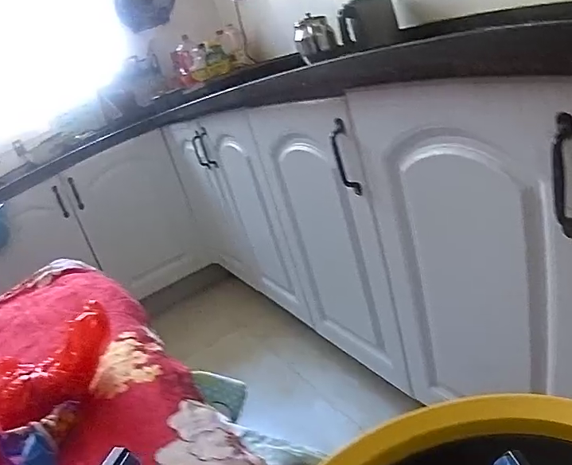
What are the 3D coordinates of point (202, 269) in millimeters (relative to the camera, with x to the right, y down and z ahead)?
(-339, 144, 1961)

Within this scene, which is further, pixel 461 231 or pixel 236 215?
pixel 236 215

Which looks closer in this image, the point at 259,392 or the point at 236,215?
the point at 259,392

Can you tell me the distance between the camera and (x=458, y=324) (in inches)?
27.02

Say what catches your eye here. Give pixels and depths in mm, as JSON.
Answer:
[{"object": "bin", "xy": [385, 443], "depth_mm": 303}]

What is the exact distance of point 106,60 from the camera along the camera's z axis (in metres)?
2.16

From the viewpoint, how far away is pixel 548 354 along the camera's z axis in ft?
1.74

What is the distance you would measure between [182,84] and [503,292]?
1802mm

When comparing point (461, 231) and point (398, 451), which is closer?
point (398, 451)

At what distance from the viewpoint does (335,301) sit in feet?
3.52

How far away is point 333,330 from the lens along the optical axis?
115.4 centimetres

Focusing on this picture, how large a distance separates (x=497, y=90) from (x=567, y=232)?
0.535 ft

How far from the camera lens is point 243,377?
1.34 meters

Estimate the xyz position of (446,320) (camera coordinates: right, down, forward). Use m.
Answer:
(0.246, 0.130, 0.710)

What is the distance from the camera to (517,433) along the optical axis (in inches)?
11.12

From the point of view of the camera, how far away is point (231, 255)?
66.85 inches

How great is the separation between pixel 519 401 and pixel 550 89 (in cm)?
29.2

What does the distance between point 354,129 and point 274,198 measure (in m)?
0.43
